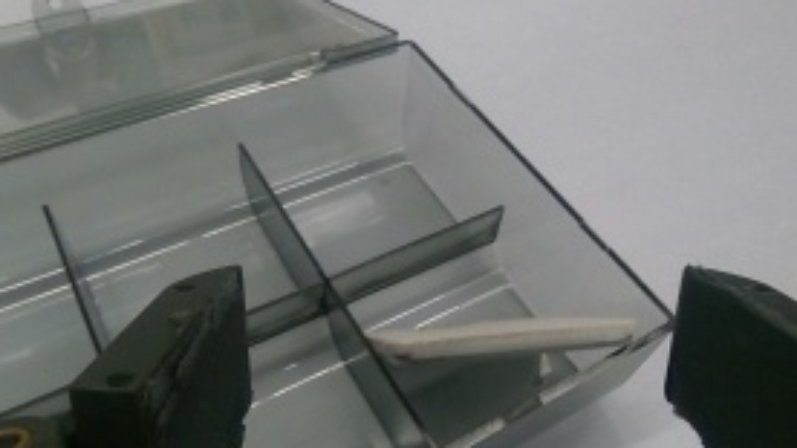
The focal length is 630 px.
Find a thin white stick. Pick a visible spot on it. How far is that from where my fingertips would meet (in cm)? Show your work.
Where the fingertips would meet: at (451, 309), depth ≈ 11.2 cm
Thin white stick: at (506, 336), depth ≈ 13.9 cm
Ahead = object depth - fingertip depth = 13.9 - 11.2 = 2.7 cm
Right of the fingertips ≈ 1.5 cm
Down from the fingertips ≈ 0.7 cm
Straight-line distance = √(ahead² + right² + down²) = √(2.7² + 1.5² + 0.7²) = 3.2 cm
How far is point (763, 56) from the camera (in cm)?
30.2
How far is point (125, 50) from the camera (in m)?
0.254
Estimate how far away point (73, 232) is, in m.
0.190
